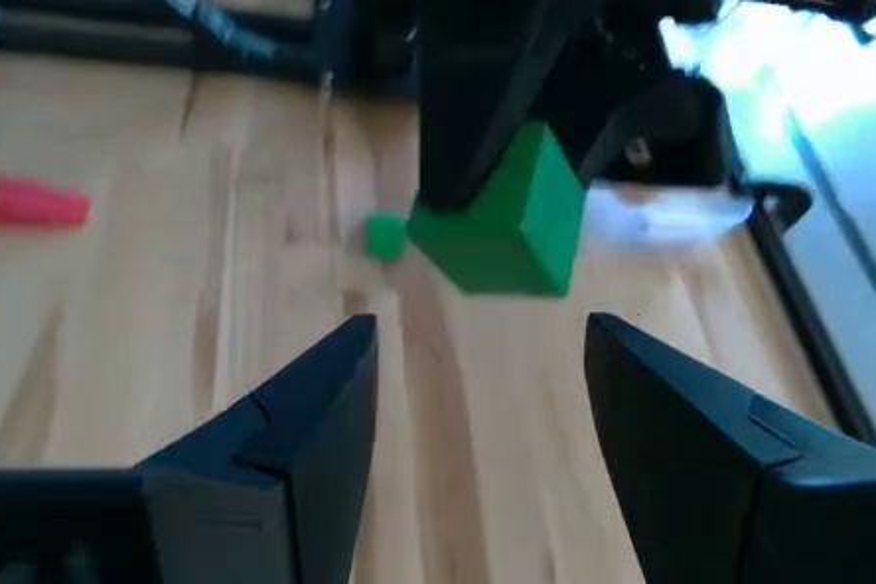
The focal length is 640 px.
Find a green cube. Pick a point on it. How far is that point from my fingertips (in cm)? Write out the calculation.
Where the fingertips would meet: pixel (490, 340), depth: about 10.9 cm
Green cube: pixel (502, 247), depth: about 14.0 cm
Forward = object depth - fingertip depth = 14.0 - 10.9 = 3.1 cm
Right of the fingertips: about 0.6 cm
Down from the fingertips: about -1.5 cm
Distance = sqrt(forward^2 + right^2 + down^2) = sqrt(3.1^2 + 0.6^2 + (-1.5)^2) = 3.5 cm
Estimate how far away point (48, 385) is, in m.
0.404
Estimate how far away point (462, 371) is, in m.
0.481
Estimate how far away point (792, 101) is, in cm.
242.2
